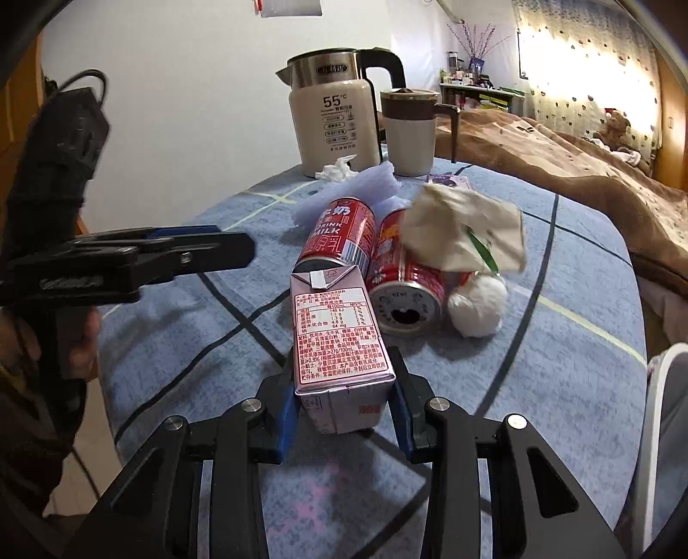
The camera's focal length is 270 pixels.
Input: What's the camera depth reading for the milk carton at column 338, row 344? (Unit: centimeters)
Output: Its depth is about 10.1 centimeters.
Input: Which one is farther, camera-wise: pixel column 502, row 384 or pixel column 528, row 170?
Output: Farther: pixel column 528, row 170
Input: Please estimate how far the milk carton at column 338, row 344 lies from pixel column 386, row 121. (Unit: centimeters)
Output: It comes to 36.0 centimeters.
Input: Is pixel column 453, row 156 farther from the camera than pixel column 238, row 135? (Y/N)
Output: N
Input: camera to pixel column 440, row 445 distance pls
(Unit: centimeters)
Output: Somewhere near 6.2 centimeters.
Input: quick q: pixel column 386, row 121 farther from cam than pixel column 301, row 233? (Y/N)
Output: Y
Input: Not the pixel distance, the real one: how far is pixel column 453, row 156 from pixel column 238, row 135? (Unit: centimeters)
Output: Looks like 109.2 centimeters.
